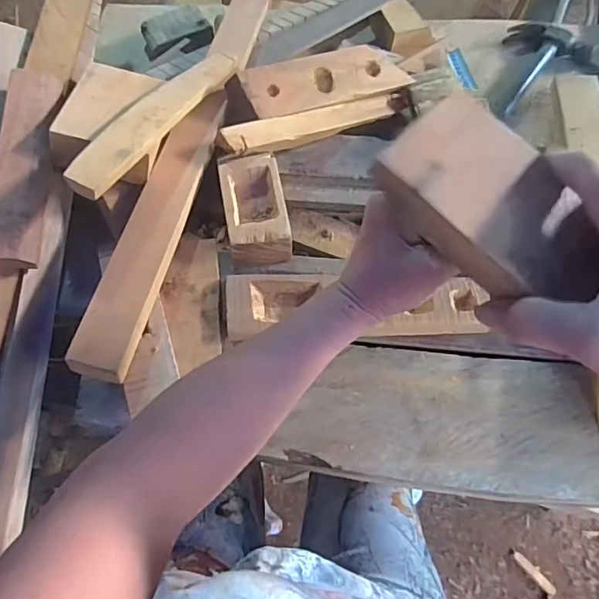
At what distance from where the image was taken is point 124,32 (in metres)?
0.782

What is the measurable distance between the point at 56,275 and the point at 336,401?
31.6 cm

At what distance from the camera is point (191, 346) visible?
1.631 feet

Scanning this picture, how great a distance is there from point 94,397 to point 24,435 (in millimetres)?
69

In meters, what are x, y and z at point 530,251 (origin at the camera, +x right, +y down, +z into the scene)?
(0.117, -0.026, 0.277)

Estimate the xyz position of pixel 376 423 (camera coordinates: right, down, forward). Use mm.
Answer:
(69, 112, 505)

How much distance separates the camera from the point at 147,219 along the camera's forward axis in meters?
0.515

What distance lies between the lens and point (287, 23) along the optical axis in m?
0.735

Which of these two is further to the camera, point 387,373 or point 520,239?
point 387,373

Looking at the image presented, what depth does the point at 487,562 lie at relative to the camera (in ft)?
3.633

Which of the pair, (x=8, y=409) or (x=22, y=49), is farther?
(x=22, y=49)

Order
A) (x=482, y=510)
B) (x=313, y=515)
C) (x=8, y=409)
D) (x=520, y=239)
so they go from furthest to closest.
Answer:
(x=482, y=510) > (x=313, y=515) > (x=8, y=409) > (x=520, y=239)

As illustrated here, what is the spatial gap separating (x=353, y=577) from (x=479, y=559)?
31.29 inches

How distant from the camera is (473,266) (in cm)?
28.1

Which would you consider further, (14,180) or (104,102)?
(104,102)

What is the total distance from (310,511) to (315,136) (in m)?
0.424

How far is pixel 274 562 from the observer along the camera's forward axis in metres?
0.409

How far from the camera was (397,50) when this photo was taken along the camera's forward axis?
0.761 meters

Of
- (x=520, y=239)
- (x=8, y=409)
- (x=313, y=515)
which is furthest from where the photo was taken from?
(x=313, y=515)

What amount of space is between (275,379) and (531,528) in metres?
1.003

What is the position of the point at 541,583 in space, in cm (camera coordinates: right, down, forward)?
(45.3, 53.2, 109.1)

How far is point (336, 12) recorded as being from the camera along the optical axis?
749 mm

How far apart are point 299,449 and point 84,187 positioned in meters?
0.309
